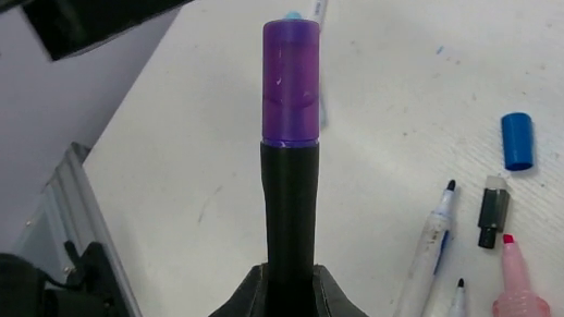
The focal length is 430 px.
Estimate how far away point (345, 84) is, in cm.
34.0
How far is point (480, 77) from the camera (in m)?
0.274
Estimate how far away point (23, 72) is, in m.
0.524
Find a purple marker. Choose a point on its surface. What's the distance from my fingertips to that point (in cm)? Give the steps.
Where the fingertips would meet: pixel (291, 254), depth: about 14.9 cm
Purple marker: pixel (292, 40), depth: about 10.4 cm
Ahead = object depth - fingertip depth = 10.4 - 14.9 = -4.5 cm
Right of the fingertips: about 0.1 cm
Down from the fingertips: about -5.7 cm
Straight-line distance = sqrt(ahead^2 + right^2 + down^2) = sqrt((-4.5)^2 + 0.1^2 + (-5.7)^2) = 7.3 cm
